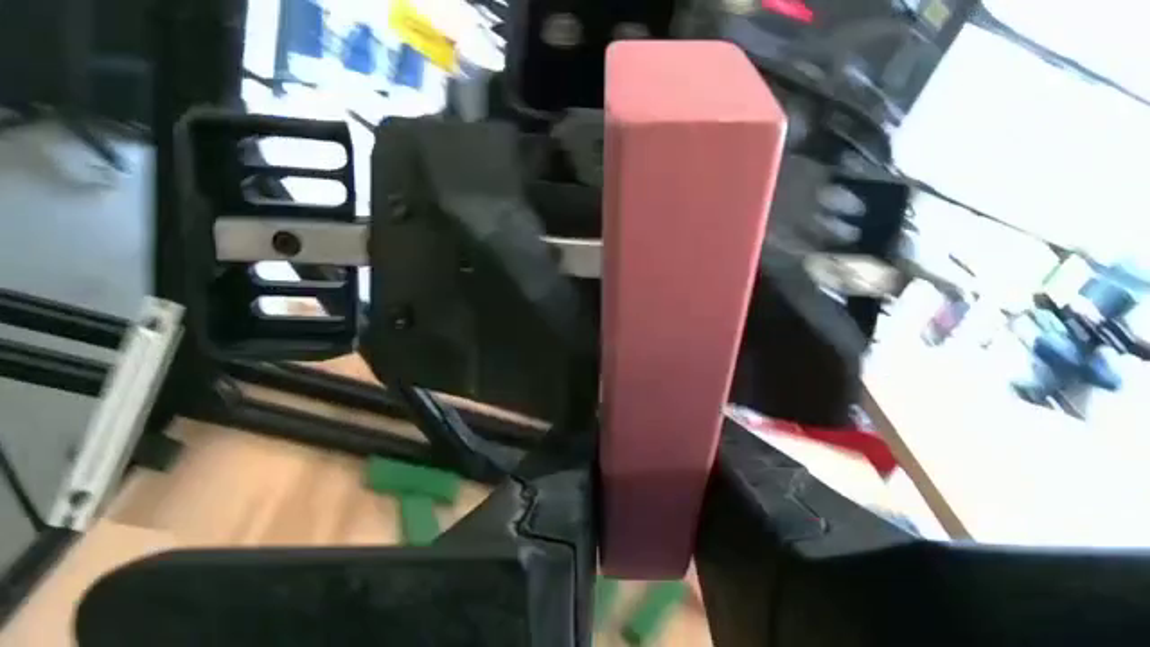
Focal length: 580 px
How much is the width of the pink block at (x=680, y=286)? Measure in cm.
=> 1.6 cm
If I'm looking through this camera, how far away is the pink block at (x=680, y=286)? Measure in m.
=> 0.062 m
